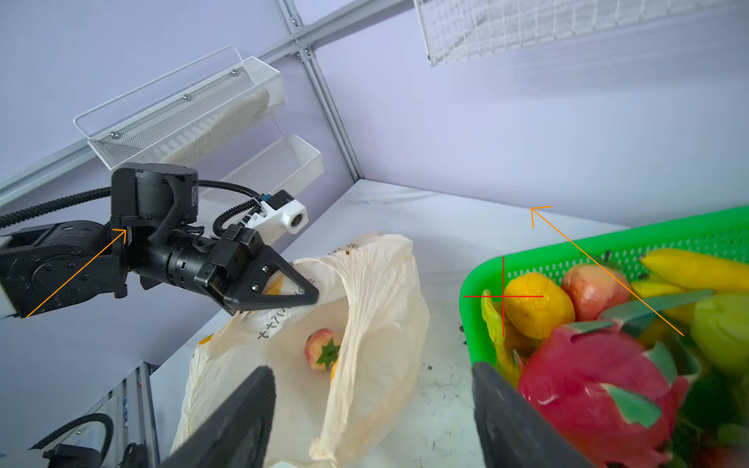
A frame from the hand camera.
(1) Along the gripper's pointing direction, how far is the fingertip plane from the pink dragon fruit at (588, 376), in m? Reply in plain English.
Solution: Still 0.066 m.
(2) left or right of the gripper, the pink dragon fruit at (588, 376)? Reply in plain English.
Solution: The pink dragon fruit at (588, 376)? right.
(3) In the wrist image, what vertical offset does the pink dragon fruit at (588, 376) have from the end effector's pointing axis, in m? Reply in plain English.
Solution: That's 0.098 m down, gripper frame.
